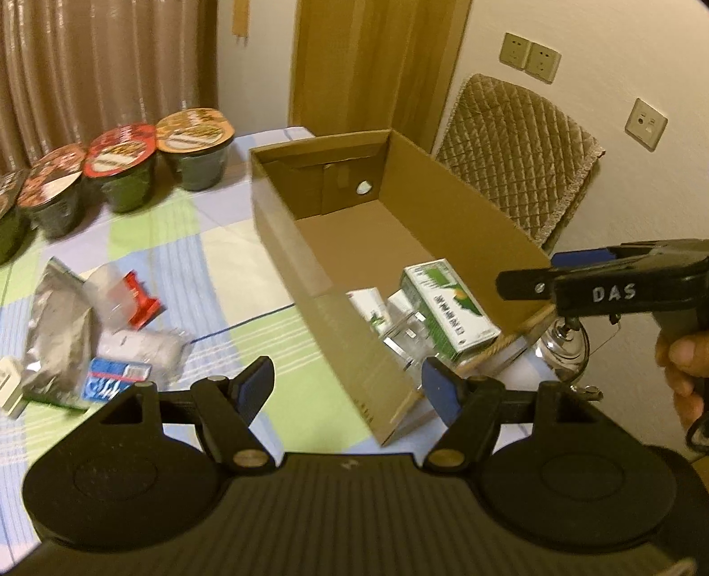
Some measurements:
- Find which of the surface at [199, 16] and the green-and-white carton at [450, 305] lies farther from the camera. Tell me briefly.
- Farther: the surface at [199, 16]
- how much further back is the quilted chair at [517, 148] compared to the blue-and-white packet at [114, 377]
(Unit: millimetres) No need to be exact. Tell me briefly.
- 419mm more distance.
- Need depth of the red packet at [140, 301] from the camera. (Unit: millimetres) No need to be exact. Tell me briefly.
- Close to 314mm.
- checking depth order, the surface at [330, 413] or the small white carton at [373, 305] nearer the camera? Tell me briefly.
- The surface at [330, 413], by the look of it.
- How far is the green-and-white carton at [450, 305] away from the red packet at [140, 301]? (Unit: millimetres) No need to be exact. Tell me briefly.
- It comes to 329mm.
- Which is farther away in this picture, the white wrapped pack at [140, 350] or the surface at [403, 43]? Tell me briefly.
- That's the surface at [403, 43].
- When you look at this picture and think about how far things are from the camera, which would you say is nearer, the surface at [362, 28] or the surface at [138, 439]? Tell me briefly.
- The surface at [138, 439] is closer to the camera.
